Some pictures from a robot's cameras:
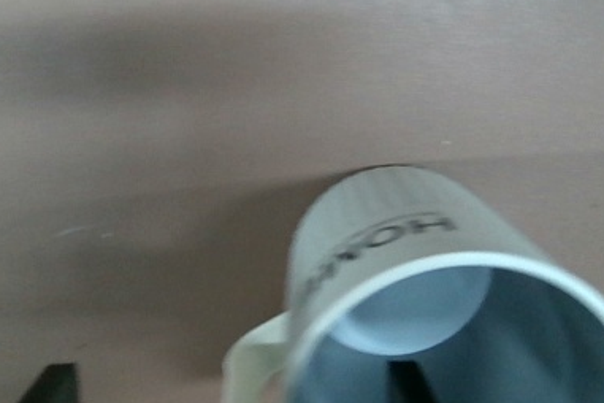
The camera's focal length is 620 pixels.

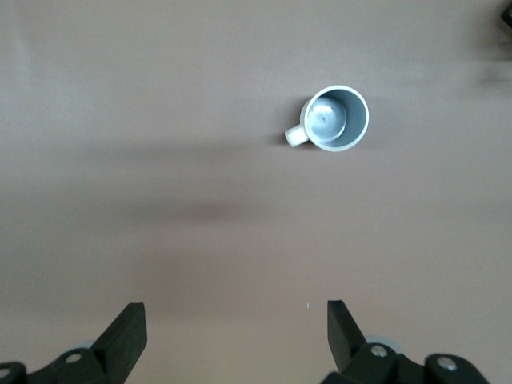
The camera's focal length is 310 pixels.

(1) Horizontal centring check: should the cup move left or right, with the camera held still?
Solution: Left.
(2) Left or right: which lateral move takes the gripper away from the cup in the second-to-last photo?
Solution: Left.
